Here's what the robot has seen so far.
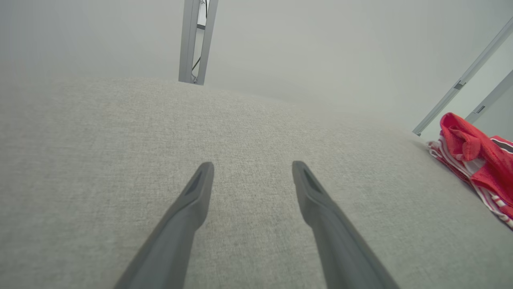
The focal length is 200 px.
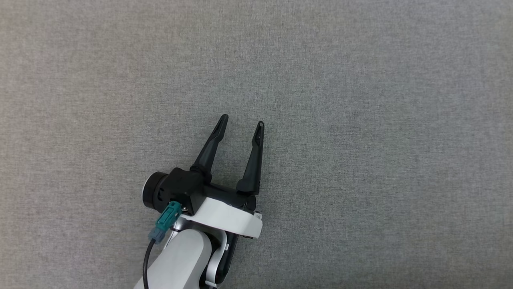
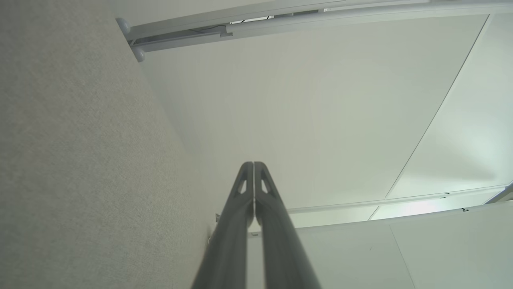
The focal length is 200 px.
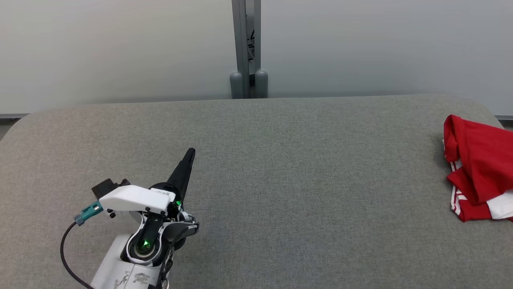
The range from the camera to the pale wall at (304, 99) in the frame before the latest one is 0.685 m.
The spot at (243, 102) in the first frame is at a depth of 0.272 m.
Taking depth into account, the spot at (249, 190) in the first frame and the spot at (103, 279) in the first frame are 0.089 m apart.
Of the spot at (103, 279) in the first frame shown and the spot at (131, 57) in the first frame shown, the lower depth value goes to the spot at (103, 279) in the first frame shown.
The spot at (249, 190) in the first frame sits 0.142 m from the camera.
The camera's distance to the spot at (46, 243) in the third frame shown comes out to 0.140 m.
